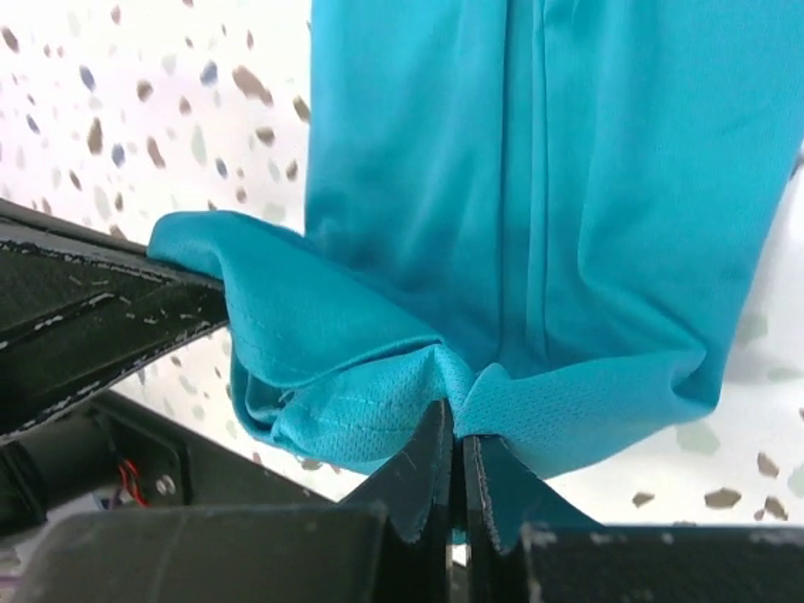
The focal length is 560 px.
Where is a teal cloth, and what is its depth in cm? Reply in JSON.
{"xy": [548, 177], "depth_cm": 21.2}
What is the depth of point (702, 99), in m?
0.183
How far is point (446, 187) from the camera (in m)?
0.232
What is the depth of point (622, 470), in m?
0.242
